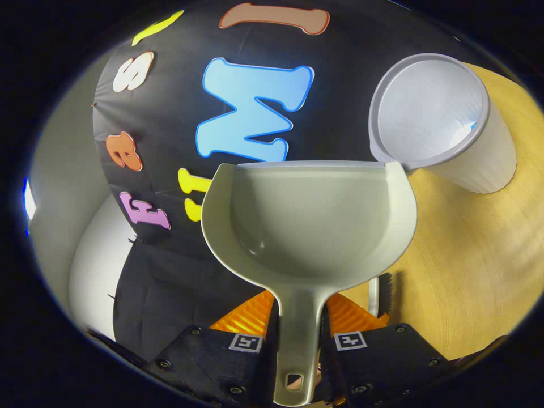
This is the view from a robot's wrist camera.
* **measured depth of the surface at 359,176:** 16.9 cm
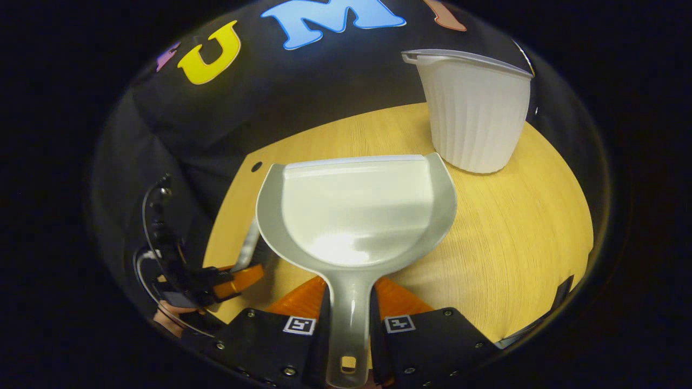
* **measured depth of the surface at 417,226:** 16.3 cm
